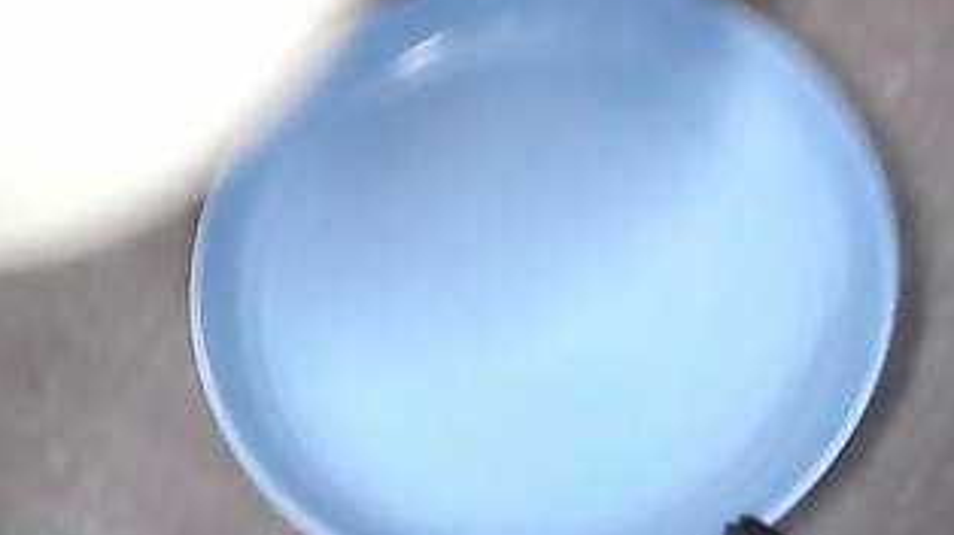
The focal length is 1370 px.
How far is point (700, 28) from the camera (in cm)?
42.5
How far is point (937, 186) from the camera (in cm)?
40.9
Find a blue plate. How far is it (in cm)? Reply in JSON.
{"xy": [545, 296], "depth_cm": 41.0}
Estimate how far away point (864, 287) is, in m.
0.38
